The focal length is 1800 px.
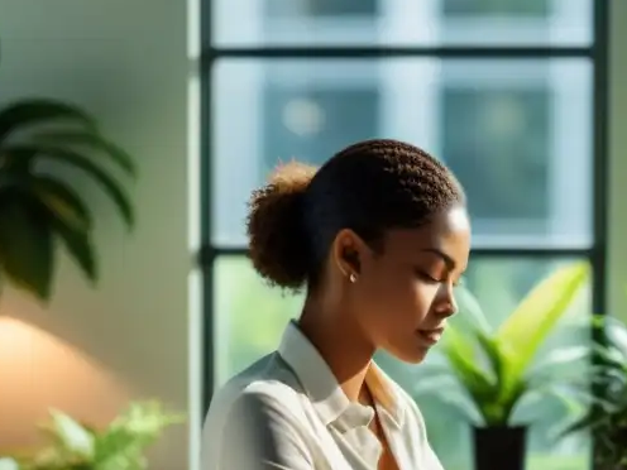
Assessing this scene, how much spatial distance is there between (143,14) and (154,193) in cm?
50

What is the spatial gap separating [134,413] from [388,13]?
4.52 ft

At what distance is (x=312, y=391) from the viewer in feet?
7.66

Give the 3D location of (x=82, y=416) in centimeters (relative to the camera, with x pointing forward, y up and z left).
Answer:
(508, -51, 65)

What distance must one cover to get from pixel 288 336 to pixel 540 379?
8.71ft

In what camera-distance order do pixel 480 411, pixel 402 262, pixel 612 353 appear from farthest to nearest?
pixel 480 411, pixel 612 353, pixel 402 262

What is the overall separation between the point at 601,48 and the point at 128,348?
5.20 ft

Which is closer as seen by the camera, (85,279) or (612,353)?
(612,353)

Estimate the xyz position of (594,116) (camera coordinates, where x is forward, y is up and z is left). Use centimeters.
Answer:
(515, 34, -80)

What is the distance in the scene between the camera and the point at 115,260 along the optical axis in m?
5.10

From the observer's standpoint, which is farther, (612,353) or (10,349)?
(10,349)

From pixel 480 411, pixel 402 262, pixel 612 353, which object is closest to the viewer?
pixel 402 262

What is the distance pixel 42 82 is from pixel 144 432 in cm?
105

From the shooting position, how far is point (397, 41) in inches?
207

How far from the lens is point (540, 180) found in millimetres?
5188

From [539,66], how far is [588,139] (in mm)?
256

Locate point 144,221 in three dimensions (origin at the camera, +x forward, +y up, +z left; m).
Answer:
(5.09, 0.04, 0.47)

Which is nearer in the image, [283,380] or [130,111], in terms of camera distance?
[283,380]

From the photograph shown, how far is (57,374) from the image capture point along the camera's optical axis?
5.10m

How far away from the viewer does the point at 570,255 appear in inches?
202

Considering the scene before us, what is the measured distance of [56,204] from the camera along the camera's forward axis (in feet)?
16.5

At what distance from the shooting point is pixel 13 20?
5.14 metres

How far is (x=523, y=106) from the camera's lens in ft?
17.1
